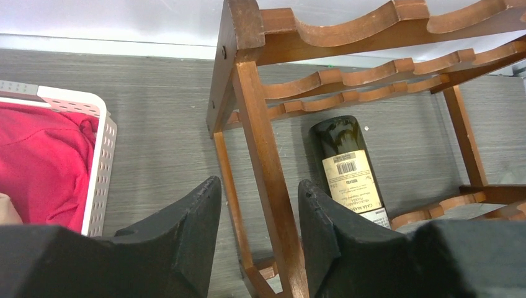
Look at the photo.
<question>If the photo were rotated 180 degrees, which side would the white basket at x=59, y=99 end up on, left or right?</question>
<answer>right</answer>
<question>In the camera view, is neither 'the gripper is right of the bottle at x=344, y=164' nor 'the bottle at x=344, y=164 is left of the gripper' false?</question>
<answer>no</answer>
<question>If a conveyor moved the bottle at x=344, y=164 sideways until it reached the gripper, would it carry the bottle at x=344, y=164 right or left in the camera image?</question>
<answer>left</answer>
